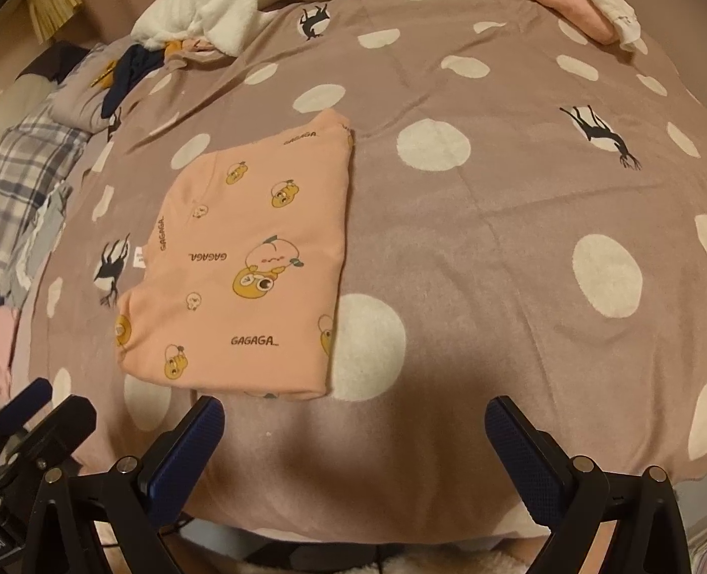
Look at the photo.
what depth is the spot at pixel (x=272, y=438) at
No need to be exact.
18 centimetres.
Between the spot at pixel (x=143, y=374) and the spot at pixel (x=276, y=107), which is nearer the lens?
The spot at pixel (x=143, y=374).
Between the spot at pixel (x=131, y=132) and the spot at pixel (x=516, y=227), which is at greater depth?
The spot at pixel (x=131, y=132).
